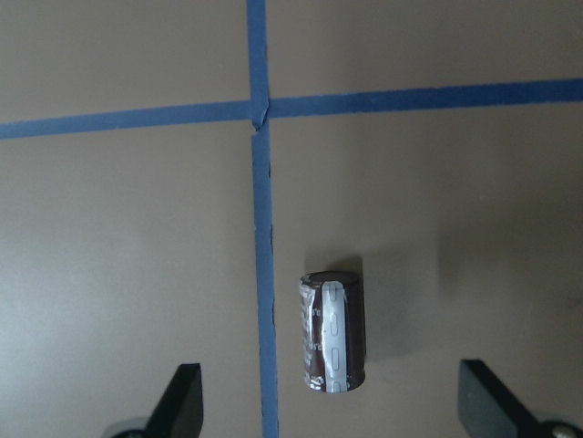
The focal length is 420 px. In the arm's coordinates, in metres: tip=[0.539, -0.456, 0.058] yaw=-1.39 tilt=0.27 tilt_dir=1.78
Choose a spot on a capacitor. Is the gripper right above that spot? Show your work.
Capacitor: pixel (334, 333)
Going straight down, the gripper lands at: (340, 339)
Gap right in the image ≈ -0.003 m
Gap up in the image ≈ 0.003 m
Image right, in the arm's axes = (cos(yaw), sin(yaw)) = (cos(-1.39), sin(-1.39)) = (0.180, -0.984)
Image up, in the arm's axes = (-sin(yaw), cos(yaw)) = (0.984, 0.180)
Move = gap right × image right + gap up × image up = -0.003 × (0.180, -0.984) + 0.003 × (0.984, 0.180) = (0.002, 0.003) m
New position = tip + move = (0.539, -0.456) + (0.002, 0.003) = (0.541, -0.453) m
Length of the move = √(0.002² + 0.003²) = 0.004 m
Lined up (within 0.02 m)? 0.004 < 0.02, so yes
